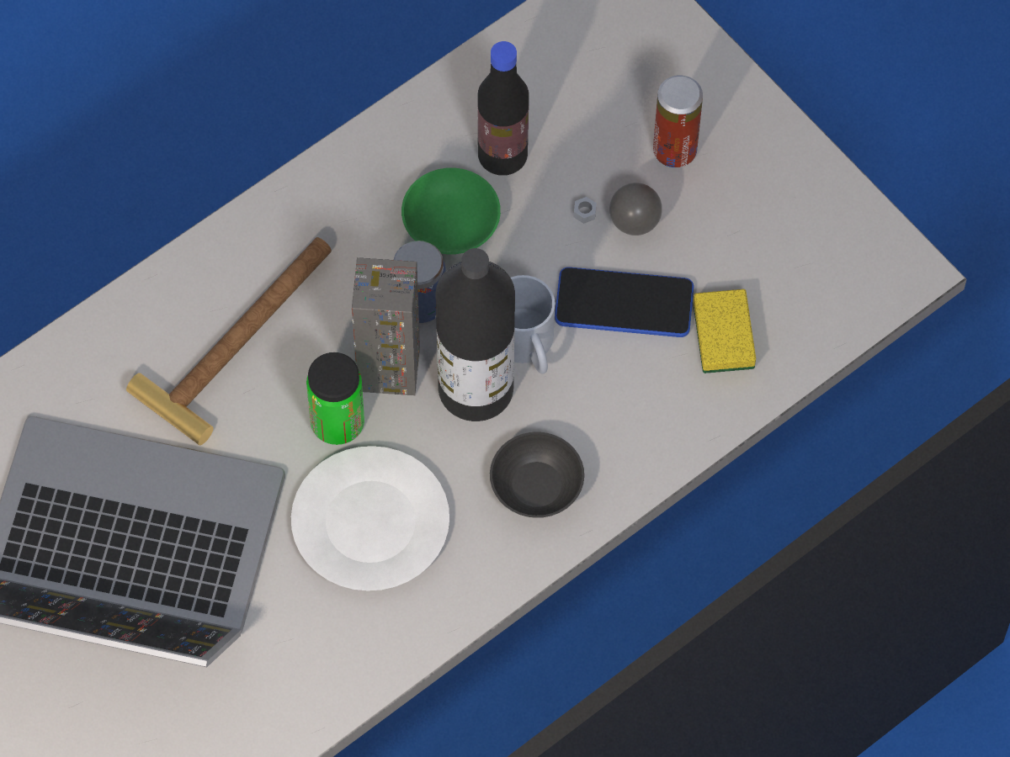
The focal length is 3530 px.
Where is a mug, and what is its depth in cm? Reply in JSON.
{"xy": [533, 321], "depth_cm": 413.7}
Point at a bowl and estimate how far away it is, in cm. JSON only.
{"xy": [451, 209], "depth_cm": 420.3}
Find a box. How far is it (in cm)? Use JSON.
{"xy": [386, 325], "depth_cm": 394.1}
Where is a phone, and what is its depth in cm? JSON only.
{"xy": [624, 302], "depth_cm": 414.4}
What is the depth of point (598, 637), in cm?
478.8
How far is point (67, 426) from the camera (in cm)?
406.4
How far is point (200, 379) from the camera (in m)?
4.08
